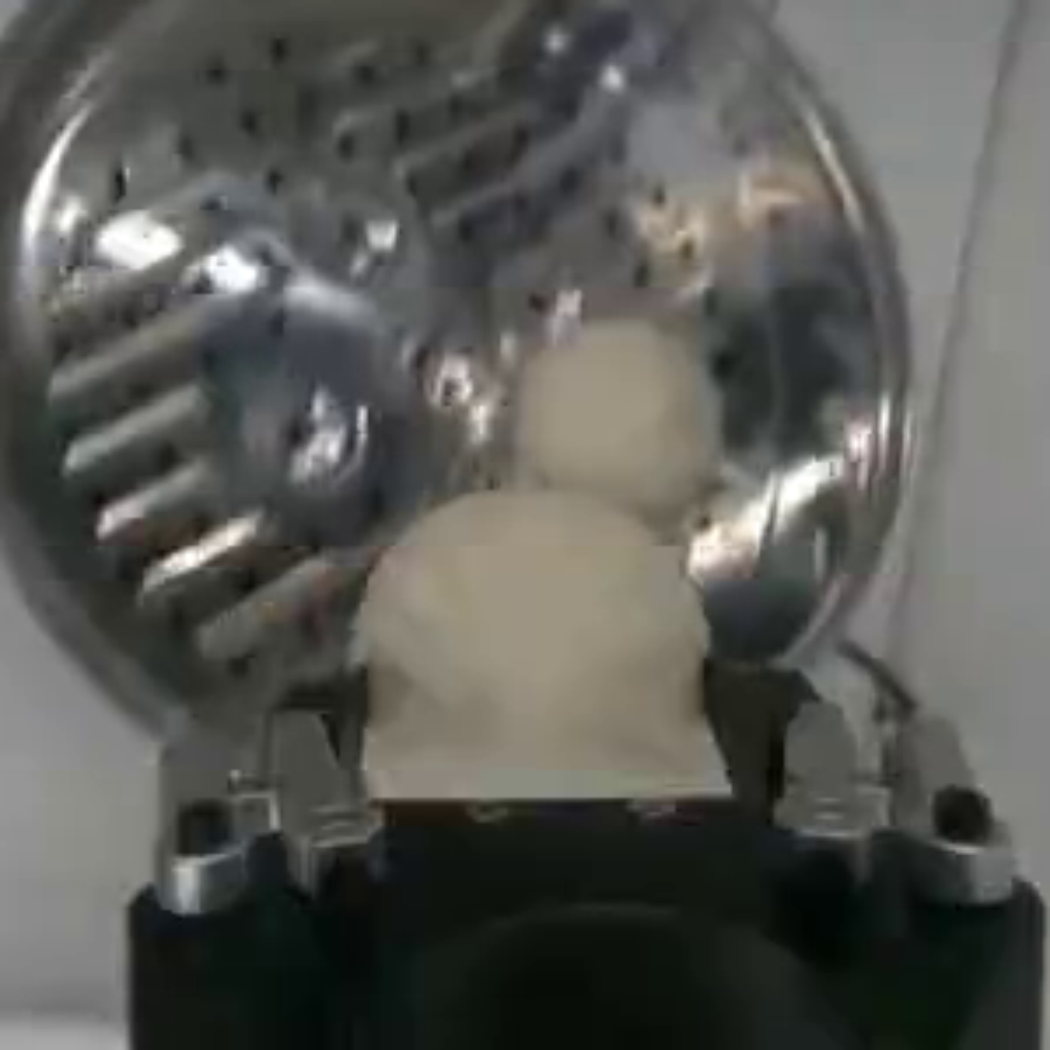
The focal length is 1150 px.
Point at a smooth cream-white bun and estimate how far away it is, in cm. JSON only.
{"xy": [614, 432], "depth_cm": 37.1}
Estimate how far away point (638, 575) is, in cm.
20.4
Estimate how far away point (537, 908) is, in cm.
11.5
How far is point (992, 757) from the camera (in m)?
0.496
